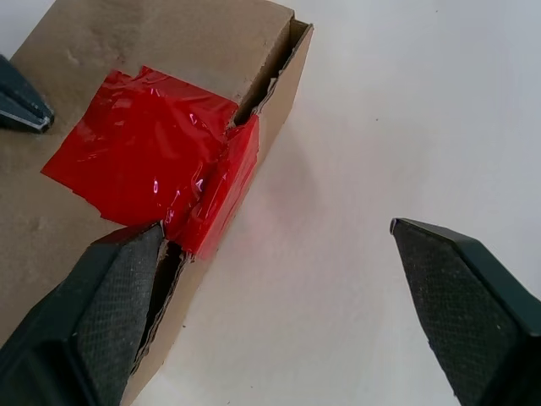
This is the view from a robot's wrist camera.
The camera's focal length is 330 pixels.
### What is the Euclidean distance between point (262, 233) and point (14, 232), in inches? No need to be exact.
About 4 in apart.

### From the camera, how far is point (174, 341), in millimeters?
Looks like 138 mm.

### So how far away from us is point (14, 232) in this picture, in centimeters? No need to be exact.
I'd estimate 10 cm.

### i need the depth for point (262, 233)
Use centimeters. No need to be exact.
15 cm or so.

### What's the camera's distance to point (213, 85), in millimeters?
About 116 mm.

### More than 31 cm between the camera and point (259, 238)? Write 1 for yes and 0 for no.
0

